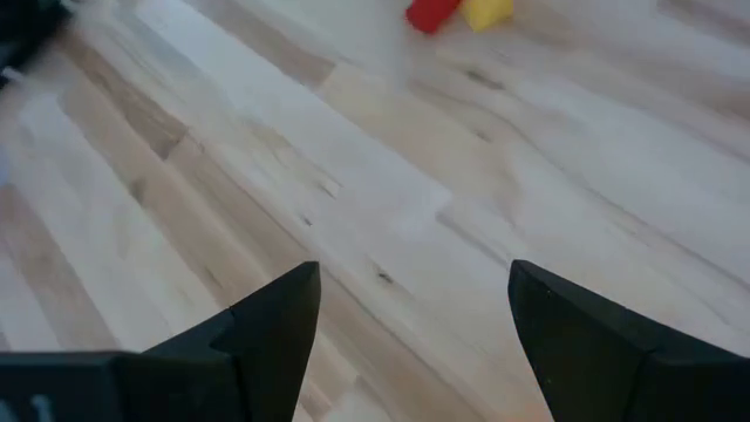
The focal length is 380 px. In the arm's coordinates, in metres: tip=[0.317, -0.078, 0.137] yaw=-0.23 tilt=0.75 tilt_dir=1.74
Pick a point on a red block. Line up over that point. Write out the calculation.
Red block: at (423, 21)
Going straight down, the gripper lands at: (475, 311)
Offset right in the image ≈ -0.020 m
Offset up in the image ≈ 0.213 m
Image right, in the arm's axes = (cos(yaw), sin(yaw)) = (cos(-0.23), sin(-0.23)) = (0.974, -0.228)
Image up, in the arm's axes = (-sin(yaw), cos(yaw)) = (0.228, 0.974)
Move = offset right × image right + offset up × image up = -0.020 × (0.974, -0.228) + 0.213 × (0.228, 0.974) = (0.029, 0.212) m
New position = tip + move = (0.317, -0.078) + (0.029, 0.212) = (0.346, 0.134) m
Length of the move = √(0.029² + 0.212²) = 0.214 m
Already lined up (within 0.02 m)? 0.214 ≥ 0.02, so no
